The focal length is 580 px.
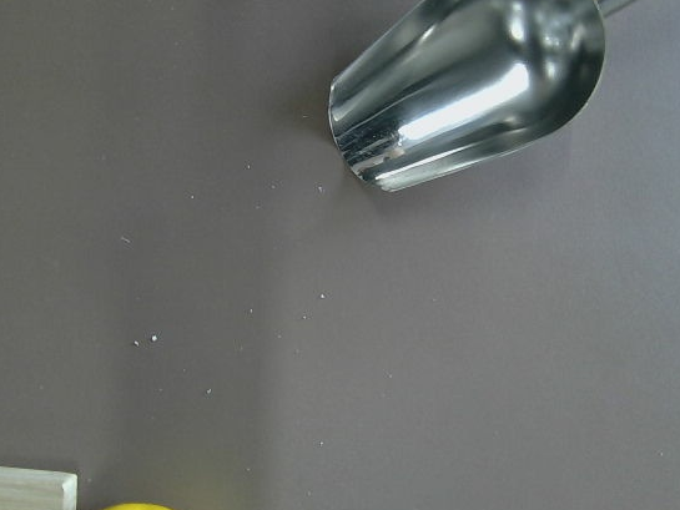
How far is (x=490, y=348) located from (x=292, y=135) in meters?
0.172

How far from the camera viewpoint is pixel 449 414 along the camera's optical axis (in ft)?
1.134

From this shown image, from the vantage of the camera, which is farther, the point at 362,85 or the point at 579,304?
the point at 579,304

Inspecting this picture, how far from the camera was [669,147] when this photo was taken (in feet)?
1.104

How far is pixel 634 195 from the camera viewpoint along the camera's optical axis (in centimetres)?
33.8

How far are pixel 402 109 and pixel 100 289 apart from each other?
20.6cm

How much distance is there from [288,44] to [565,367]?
0.823 feet

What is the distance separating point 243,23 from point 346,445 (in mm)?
258

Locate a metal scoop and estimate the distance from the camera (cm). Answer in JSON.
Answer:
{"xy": [472, 64], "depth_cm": 31.1}

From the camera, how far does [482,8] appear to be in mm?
305

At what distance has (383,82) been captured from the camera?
1.036 feet

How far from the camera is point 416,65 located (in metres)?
0.312

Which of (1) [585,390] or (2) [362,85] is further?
(1) [585,390]

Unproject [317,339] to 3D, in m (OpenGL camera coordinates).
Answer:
(-0.013, -0.050, -0.344)

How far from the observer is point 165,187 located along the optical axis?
0.340 m

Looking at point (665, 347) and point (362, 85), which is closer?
point (362, 85)

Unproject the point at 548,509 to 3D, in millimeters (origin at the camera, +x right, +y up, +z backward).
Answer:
(124, -151, -348)

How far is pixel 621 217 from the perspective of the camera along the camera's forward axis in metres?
0.339
